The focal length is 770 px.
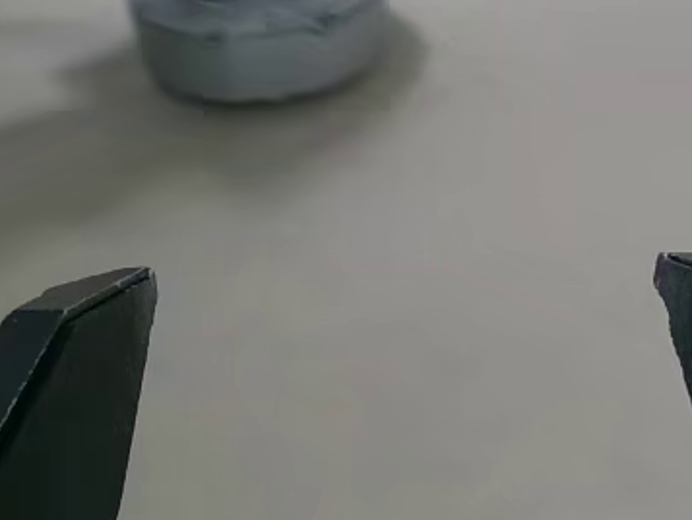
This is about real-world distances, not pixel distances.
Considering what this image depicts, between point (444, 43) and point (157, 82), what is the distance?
10.1 centimetres

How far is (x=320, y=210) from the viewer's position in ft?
0.702

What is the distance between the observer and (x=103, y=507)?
0.081 metres

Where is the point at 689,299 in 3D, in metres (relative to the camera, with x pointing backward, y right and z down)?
(-0.097, 0.042, 0.005)

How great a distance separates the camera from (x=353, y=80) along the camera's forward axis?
0.258m

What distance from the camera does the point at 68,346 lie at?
74mm

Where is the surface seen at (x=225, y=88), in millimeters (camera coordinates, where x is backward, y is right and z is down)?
(-243, -39, -55)

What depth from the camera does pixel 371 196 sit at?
0.217 meters

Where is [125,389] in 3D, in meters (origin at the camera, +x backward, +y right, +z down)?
(-0.089, -0.026, 0.015)

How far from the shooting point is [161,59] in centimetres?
24.6

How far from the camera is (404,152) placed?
0.230m

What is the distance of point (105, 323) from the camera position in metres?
0.083

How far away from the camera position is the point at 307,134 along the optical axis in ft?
0.787

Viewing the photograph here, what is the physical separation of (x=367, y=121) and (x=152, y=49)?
0.076 m
